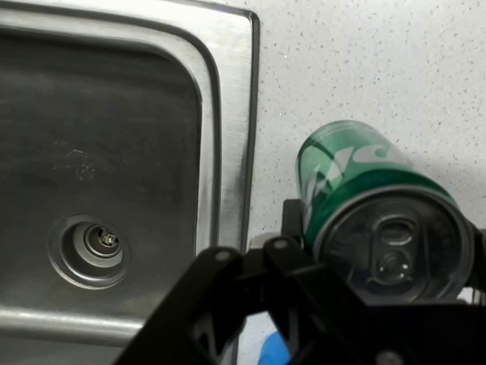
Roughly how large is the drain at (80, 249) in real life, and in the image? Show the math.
True span ≈ 11.0 cm
Opposite edges: (51, 238), (129, 267)
Span in the image = √((129 - 51)² + (267 - 238)²) = 83 px
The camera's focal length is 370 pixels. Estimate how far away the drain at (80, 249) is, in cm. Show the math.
Distance from the camera = focal length × true span / span in the image = 370 × 11.0 / 83 = 49.0 cm
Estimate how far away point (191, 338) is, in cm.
8.5
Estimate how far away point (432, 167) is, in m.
0.346
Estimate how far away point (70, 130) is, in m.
0.460
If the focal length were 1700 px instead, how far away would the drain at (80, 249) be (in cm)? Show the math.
Distance from the camera = focal length × true span / span in the image = 1700 × 11.0 / 83 = 225.3 cm
